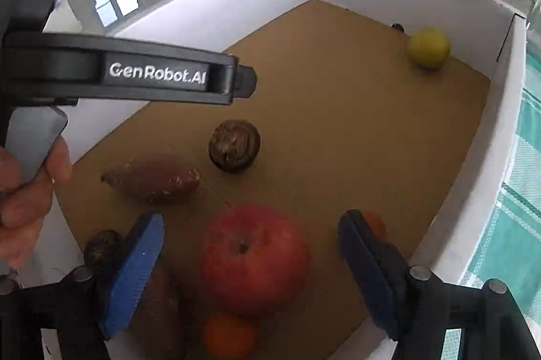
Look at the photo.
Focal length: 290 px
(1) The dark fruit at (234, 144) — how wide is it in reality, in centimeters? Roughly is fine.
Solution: 4 centimeters
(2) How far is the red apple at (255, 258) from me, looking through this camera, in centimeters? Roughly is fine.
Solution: 15 centimeters
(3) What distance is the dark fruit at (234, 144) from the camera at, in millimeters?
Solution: 216 millimeters
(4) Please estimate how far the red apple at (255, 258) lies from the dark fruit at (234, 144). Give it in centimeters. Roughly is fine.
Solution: 9 centimeters
